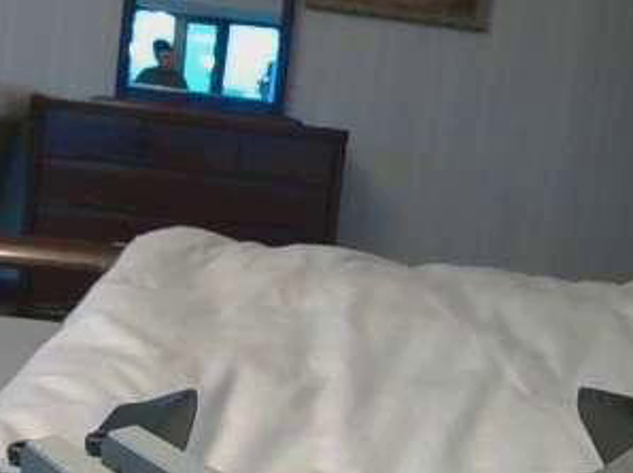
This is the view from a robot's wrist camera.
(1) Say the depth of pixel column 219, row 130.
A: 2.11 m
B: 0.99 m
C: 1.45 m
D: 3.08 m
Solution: D
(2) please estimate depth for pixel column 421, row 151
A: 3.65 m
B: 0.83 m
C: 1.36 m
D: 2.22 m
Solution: A
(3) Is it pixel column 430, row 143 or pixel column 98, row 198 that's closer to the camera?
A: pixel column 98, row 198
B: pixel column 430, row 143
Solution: A
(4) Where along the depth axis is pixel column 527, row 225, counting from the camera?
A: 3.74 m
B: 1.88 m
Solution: A
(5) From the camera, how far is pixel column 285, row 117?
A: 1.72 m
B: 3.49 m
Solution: B
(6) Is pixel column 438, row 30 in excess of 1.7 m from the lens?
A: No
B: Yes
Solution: B
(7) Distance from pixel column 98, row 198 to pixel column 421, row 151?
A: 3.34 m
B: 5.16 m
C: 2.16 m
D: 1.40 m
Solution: D
